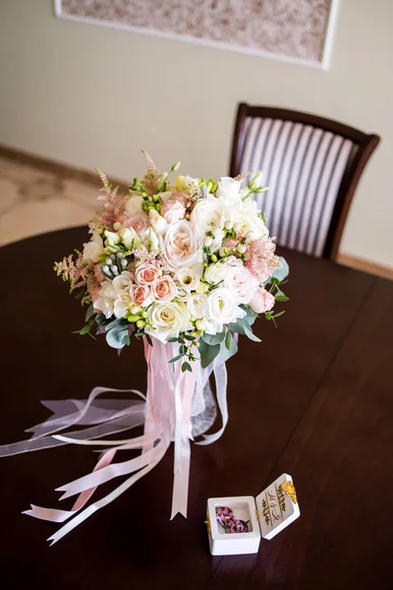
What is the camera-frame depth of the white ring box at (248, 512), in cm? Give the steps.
Edges: (207, 534), (298, 503)
Actual size across the line of sight ≈ 17.2 cm
Size in pixels = √((298 − 207)² + (534 − 503)²) = 96 px
Focal length ≈ 590 px
Depth = focal length × actual size ÷ size in pixels = 590 × 17.2 ÷ 96 = 105.7 cm
